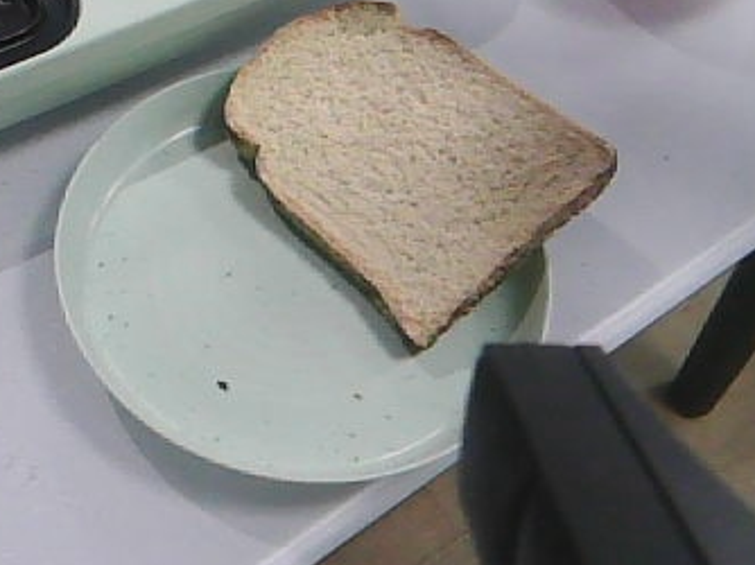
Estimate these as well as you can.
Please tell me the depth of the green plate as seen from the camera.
41.4 centimetres.
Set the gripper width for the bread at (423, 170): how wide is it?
13.6 centimetres.
